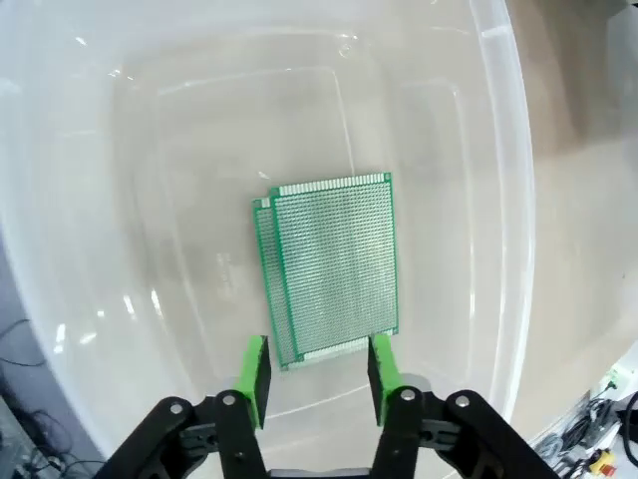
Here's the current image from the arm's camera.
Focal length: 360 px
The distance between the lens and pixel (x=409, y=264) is 0.255m.
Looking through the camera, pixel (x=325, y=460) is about 0.277m away.
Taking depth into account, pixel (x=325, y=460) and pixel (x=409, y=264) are 0.186m apart.
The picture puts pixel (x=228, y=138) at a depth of 0.197m.
